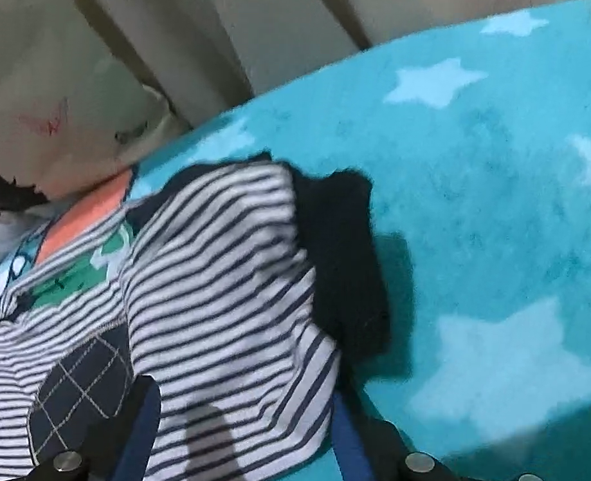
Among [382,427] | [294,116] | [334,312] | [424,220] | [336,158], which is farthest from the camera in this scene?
[294,116]

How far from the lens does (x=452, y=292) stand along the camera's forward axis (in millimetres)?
133

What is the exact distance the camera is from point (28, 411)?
0.180 m

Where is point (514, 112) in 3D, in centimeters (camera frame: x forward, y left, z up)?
(17.0, -11.1, 6.6)

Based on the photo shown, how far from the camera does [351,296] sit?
4.68 inches

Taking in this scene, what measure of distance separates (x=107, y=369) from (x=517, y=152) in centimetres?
22.0

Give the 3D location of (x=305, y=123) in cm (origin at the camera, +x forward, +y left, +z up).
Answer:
(23.9, -0.7, 7.2)

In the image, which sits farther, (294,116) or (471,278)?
(294,116)

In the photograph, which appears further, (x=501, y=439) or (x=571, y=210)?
(x=571, y=210)

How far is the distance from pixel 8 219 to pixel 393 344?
0.407m

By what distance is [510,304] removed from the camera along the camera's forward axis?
0.393ft

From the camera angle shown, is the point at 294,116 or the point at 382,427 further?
the point at 294,116

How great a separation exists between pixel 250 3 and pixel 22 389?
309mm

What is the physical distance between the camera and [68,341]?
8.02 inches

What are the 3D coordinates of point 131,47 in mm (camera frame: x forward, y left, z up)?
(267, 123, 156)

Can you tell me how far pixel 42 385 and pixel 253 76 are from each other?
27.6 centimetres

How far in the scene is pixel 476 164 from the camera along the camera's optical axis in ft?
0.532

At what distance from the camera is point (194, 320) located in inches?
5.51

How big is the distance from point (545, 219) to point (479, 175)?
1.44 inches

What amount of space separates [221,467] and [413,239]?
11.2 cm

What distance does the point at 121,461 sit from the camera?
7.2cm

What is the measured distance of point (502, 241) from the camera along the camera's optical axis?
0.443ft

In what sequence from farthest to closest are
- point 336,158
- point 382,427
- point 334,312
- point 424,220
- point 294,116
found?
point 294,116 → point 336,158 → point 424,220 → point 334,312 → point 382,427
